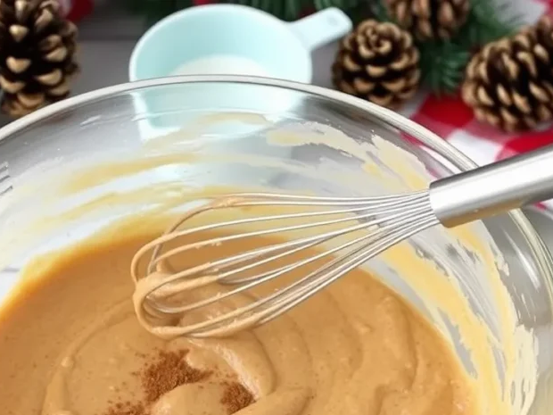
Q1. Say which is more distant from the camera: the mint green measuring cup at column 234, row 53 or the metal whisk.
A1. mint green measuring cup

